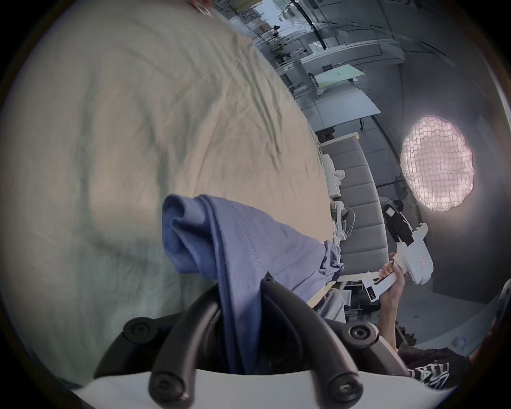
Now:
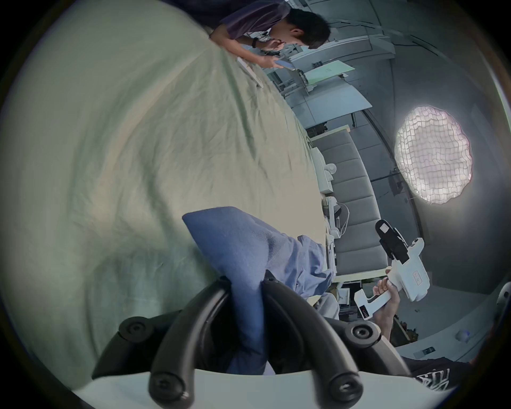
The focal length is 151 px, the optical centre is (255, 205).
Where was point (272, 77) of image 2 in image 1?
[283, 79]
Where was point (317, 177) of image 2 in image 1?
[327, 181]
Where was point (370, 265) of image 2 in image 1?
[372, 265]
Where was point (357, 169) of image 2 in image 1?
[364, 175]
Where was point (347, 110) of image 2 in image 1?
[356, 115]
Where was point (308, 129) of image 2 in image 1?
[317, 133]
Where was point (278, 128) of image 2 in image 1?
[294, 137]
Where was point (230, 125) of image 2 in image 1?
[260, 139]
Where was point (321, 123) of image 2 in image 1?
[330, 127]
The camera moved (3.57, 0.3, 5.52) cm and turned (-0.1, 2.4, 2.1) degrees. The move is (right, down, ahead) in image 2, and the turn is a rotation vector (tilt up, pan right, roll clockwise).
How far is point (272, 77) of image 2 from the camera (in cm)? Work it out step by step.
Match in image 1: (283, 79)
Lens distortion: too large to triangulate
Depth ~ 352.6 cm
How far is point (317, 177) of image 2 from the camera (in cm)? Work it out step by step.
Match in image 1: (327, 181)
Lens distortion: too large to triangulate
Depth ~ 85.6 cm
